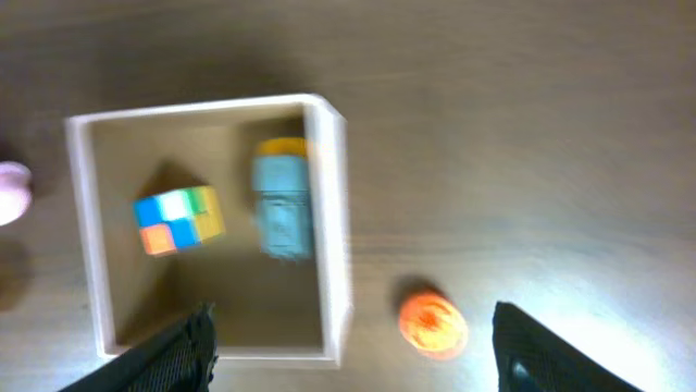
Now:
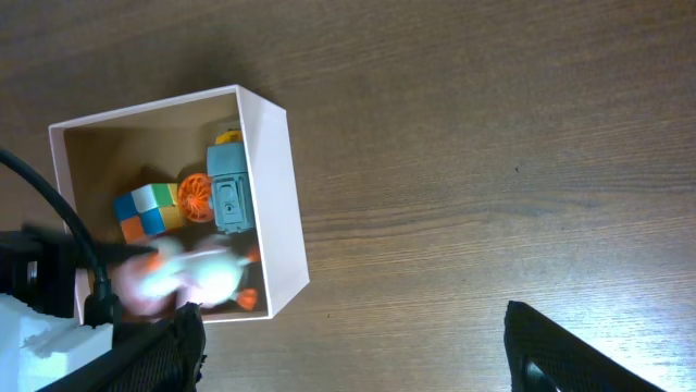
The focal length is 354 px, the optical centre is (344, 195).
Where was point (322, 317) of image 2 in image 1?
[357, 341]
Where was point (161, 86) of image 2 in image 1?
[192, 74]
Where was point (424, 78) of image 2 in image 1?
[493, 101]
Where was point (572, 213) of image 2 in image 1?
[628, 256]
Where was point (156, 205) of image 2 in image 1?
[189, 214]
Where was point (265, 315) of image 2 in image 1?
[322, 355]
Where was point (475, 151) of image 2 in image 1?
[538, 183]
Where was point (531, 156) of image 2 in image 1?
[594, 194]
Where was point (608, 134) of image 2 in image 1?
[675, 179]
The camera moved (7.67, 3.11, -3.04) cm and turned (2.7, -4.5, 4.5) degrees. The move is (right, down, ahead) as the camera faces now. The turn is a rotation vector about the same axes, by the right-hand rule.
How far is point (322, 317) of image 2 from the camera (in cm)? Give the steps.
Same point in image 1: (357, 341)
Lens distortion: small
Corrected for the turn = (357, 341) rotated by (-2.7, 4.5, -4.5) degrees = (398, 359)
Parallax in x = 398 − 322 = 76 px
Pixels from centre = 398 − 344 = 54 px
Depth = (focal length × move right − pixels from centre × move ahead) / parallax = (354 × 7.67 − 54 × (-3.04)) / 76 = (2715.18 − (-164.16)) / 76 = 2879.34 / 76 = 37.9 cm
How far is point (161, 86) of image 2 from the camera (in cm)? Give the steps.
Same point in image 1: (192, 74)
Lens distortion: small
Corrected for the turn = (192, 74) rotated by (-2.7, 4.5, -4.5) degrees = (218, 106)
Parallax in x = 218 − 161 = 57 px
Pixels from centre = 218 − 344 = -126 px
Depth = (focal length × move right − pixels from centre × move ahead) / parallax = (354 × 7.67 − (-126) × (-3.04)) / 57 = (2715.18 − 383.04) / 57 = 2332.14 / 57 = 40.9 cm
